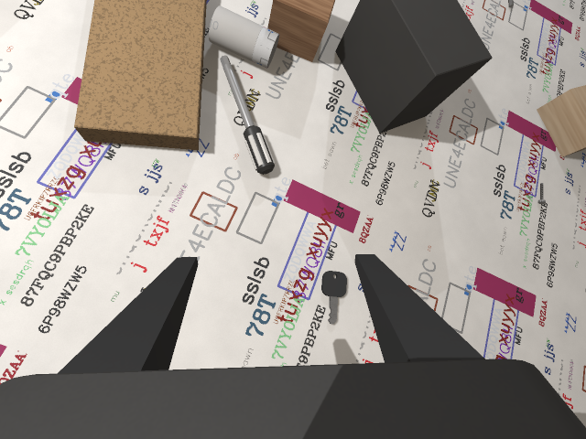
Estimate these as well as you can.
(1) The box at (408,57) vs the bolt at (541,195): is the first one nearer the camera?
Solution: Yep
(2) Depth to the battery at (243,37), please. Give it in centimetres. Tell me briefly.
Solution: Approximately 30.2 cm.
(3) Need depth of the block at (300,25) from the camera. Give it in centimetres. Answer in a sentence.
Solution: It's about 30.9 cm away.
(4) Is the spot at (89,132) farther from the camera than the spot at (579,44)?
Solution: Nope
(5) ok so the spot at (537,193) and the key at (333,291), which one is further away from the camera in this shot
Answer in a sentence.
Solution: The spot at (537,193), it's more distant.
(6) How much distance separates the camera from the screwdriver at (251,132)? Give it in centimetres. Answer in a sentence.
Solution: The camera is 29.3 cm from the screwdriver at (251,132).
